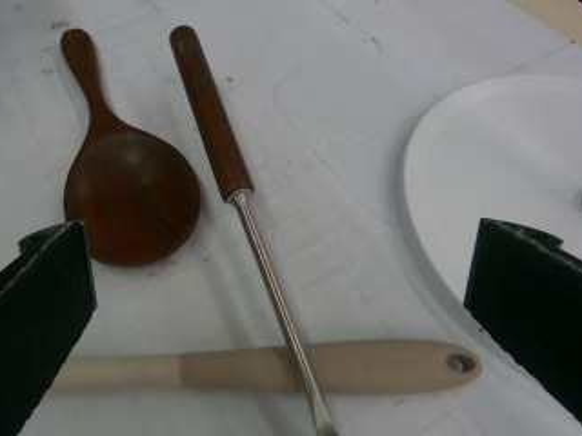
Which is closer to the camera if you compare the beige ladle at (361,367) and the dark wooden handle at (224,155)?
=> beige ladle
